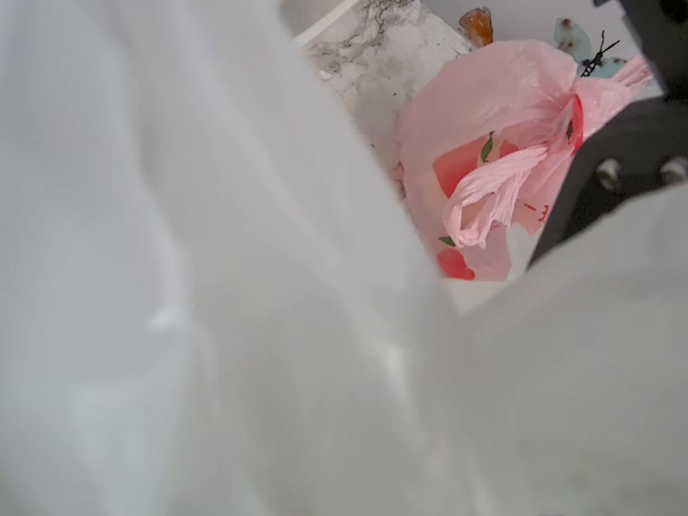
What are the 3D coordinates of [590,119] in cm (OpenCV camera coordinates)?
(18.4, -9.6, 36.4)

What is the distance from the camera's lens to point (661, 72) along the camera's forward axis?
0.308ft

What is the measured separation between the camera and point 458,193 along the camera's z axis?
38.2cm

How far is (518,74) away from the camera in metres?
0.38

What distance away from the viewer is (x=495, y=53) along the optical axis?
15.70 inches

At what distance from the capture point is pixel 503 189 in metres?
0.38

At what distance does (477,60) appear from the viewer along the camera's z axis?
0.41 metres

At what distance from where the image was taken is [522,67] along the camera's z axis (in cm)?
38.2

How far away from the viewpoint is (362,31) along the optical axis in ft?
1.77

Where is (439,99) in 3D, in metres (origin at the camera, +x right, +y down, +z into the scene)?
(0.083, -0.127, 0.433)

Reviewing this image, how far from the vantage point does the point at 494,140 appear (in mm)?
389
